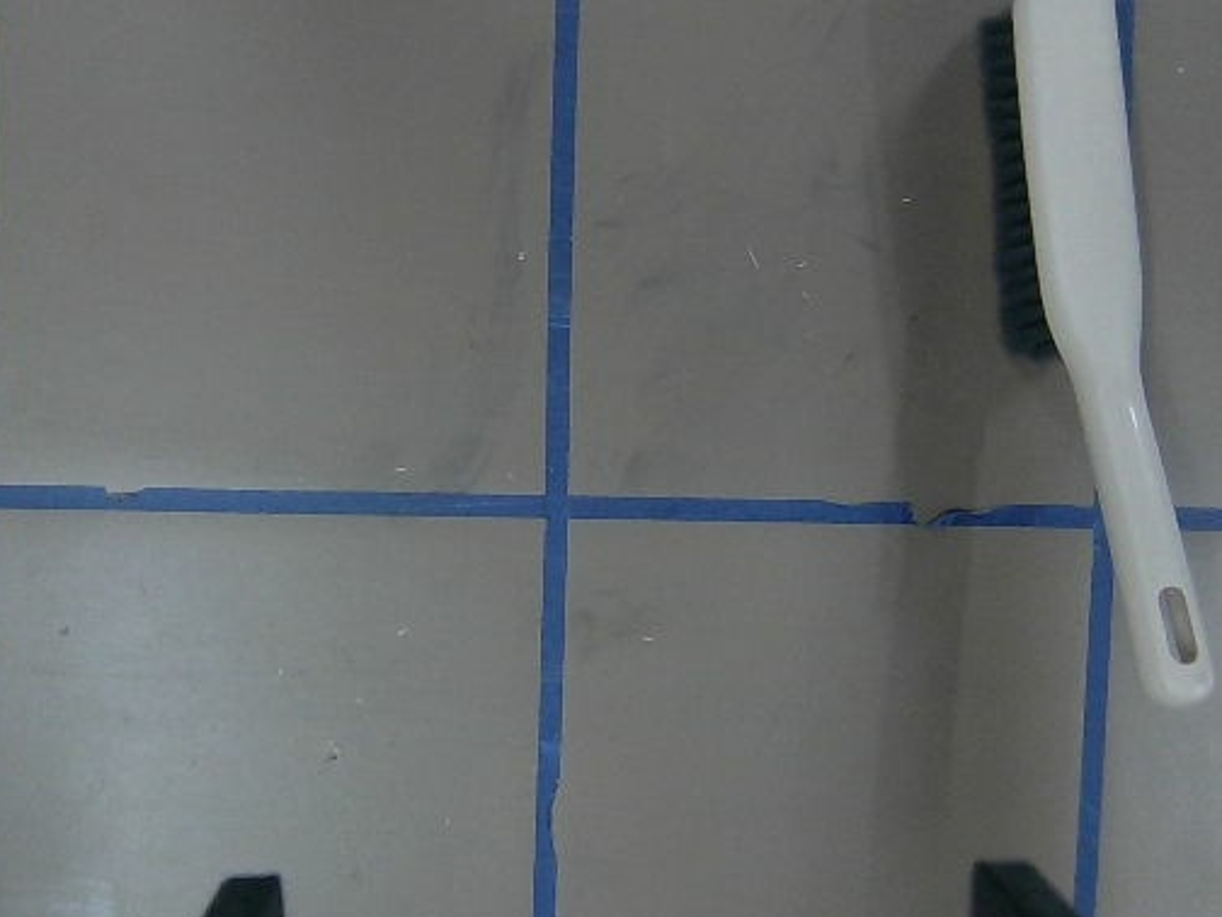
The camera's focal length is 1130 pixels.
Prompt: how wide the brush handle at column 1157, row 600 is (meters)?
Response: approximately 0.023 m

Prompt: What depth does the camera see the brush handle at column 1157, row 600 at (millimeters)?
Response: approximately 404 mm

